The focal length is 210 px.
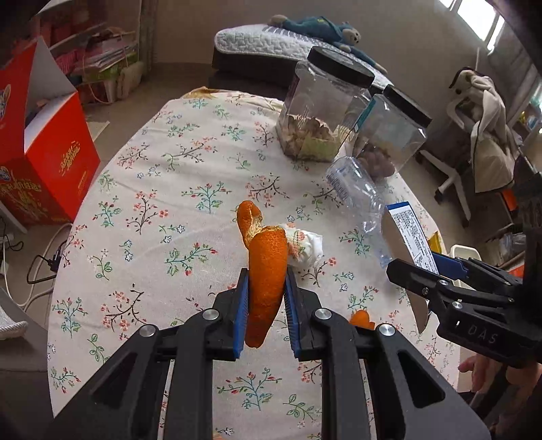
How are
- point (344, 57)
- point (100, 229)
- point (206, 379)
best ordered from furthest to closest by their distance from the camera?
1. point (344, 57)
2. point (100, 229)
3. point (206, 379)

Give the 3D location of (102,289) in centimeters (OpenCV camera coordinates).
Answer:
(-16.5, 6.5, 15.4)

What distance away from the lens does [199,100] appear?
32.4cm

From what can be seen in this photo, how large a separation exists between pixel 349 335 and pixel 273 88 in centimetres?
61.1

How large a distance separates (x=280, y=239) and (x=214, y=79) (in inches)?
23.43

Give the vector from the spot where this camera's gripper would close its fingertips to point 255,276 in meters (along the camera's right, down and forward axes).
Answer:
(-0.006, -0.008, -0.024)

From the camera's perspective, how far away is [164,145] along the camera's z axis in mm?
266

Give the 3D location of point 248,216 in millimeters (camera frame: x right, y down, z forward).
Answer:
(-12, -5, 134)

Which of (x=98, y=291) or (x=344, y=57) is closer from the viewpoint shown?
(x=98, y=291)

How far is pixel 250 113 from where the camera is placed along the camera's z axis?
33.0 centimetres

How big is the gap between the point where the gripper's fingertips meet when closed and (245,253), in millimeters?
87

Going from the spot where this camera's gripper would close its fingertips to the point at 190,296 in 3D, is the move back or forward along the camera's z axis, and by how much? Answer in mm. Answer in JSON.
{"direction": "forward", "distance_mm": 49}

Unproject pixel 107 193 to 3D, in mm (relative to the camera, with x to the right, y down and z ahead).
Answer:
(-202, -39, 207)

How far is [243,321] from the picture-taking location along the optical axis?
3.17 inches

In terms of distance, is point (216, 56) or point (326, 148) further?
point (216, 56)

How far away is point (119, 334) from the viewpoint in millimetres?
140

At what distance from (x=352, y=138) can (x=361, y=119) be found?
0.136 ft

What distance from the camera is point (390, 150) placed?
11.13 inches

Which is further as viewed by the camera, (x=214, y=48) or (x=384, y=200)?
(x=214, y=48)

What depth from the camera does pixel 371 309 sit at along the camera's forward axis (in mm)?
214

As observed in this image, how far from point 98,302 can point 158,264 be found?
8.0cm

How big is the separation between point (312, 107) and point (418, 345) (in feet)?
1.183

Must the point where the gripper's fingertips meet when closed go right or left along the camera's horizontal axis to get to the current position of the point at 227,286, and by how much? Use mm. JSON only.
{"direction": "left", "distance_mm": 38}

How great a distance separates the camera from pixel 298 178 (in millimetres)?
286

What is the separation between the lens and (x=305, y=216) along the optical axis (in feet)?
0.847

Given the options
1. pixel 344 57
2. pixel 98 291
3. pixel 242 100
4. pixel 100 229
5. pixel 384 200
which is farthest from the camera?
pixel 242 100

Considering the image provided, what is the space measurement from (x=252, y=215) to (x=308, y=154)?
8.17 inches
